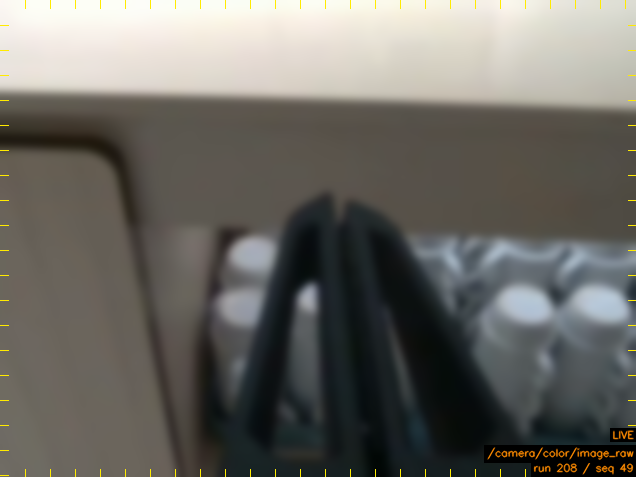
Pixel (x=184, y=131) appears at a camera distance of 45.3 centimetres.
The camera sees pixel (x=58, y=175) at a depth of 46.4 centimetres.
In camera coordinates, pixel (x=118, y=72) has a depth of 44.7 centimetres.
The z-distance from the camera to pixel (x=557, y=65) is 46.1 centimetres.
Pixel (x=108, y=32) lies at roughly 48.7 centimetres from the camera.
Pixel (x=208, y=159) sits 46.5 centimetres from the camera.
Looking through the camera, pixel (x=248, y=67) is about 45.5 centimetres away.
